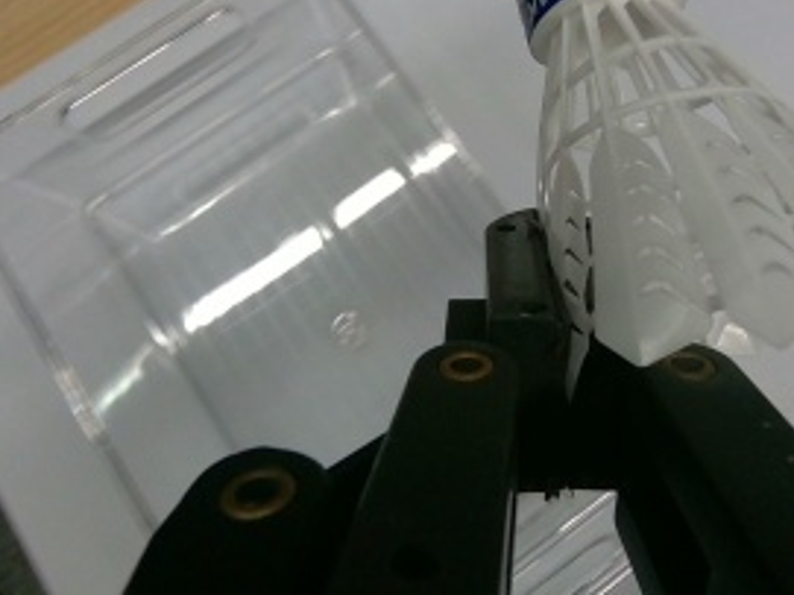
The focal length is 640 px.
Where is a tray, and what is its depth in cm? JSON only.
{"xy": [197, 230], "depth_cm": 30.0}
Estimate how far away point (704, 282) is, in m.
0.075
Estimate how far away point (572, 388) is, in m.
0.083
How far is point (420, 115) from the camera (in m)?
0.310
